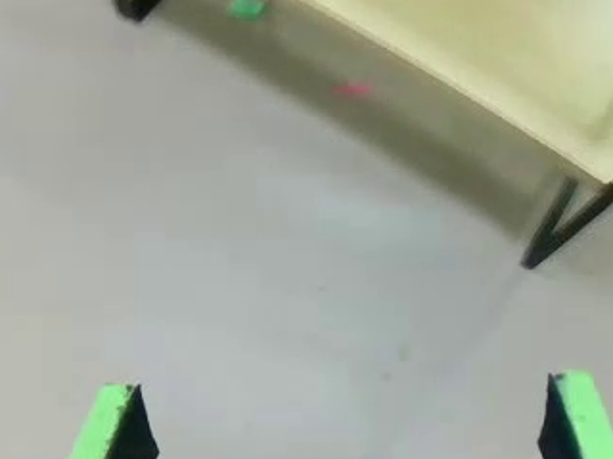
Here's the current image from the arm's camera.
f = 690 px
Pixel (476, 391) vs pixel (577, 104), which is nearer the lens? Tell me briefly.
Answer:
It looks like pixel (577, 104) is nearer.
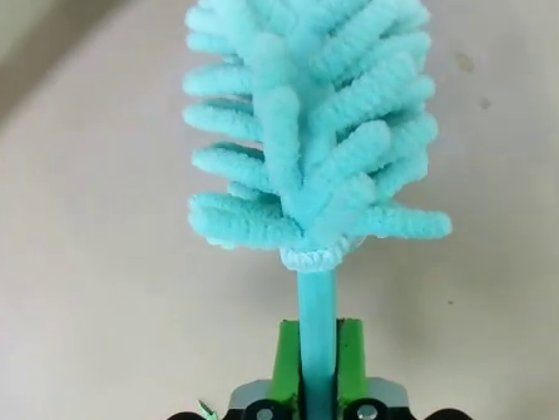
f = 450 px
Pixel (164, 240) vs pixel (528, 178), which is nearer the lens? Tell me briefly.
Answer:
It looks like pixel (528, 178) is nearer.
